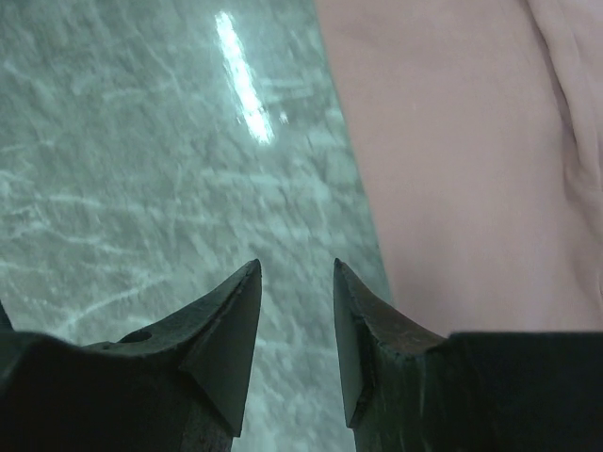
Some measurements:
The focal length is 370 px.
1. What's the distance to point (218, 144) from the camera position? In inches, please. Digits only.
8.5
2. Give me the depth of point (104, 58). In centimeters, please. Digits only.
22.1
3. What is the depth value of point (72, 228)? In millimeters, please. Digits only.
251
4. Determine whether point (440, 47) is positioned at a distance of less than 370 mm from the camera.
Yes
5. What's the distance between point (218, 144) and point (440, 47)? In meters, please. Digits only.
0.129
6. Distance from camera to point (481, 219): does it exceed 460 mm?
No
